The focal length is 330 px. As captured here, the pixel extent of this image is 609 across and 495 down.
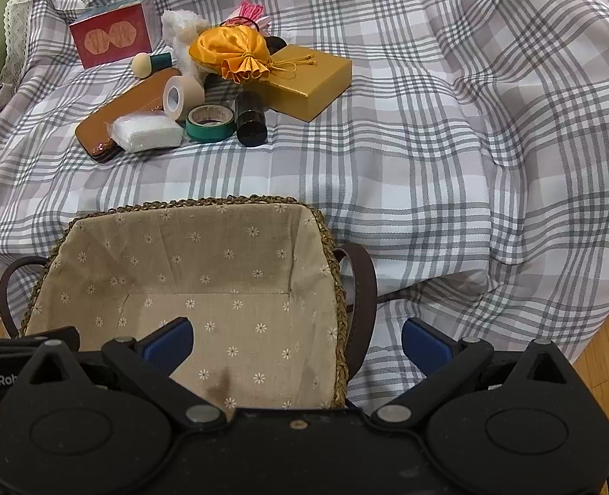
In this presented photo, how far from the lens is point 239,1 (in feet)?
1.327

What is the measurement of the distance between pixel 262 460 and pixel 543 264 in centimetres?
29.0

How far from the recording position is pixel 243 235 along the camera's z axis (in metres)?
0.263

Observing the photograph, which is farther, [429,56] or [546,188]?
[429,56]

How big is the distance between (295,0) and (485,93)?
32.3 centimetres

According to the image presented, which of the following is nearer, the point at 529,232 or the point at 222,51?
the point at 529,232

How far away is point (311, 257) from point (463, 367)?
0.171 metres

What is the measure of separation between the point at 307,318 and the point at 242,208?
0.096 m

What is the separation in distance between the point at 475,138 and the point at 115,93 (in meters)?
0.429

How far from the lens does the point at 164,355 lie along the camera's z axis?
9.9cm

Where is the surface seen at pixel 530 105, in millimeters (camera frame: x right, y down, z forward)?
(196, -122, 215)

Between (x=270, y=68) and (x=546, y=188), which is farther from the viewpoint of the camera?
(x=270, y=68)

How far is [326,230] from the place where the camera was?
0.236 metres

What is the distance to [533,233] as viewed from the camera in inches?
8.83

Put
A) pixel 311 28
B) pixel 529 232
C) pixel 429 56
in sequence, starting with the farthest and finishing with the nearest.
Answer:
pixel 311 28
pixel 429 56
pixel 529 232

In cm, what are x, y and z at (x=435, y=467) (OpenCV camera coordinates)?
(2.1, 3.6, 4.2)

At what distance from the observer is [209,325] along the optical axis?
278 millimetres

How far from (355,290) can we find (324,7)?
44.5 cm

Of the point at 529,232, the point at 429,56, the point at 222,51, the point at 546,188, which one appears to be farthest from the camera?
the point at 429,56

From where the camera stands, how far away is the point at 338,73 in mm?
297

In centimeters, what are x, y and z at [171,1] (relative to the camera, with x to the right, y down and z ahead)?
(-21.9, -40.5, 39.7)

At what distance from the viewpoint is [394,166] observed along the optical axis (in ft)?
0.873

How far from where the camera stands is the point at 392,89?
1.063 feet
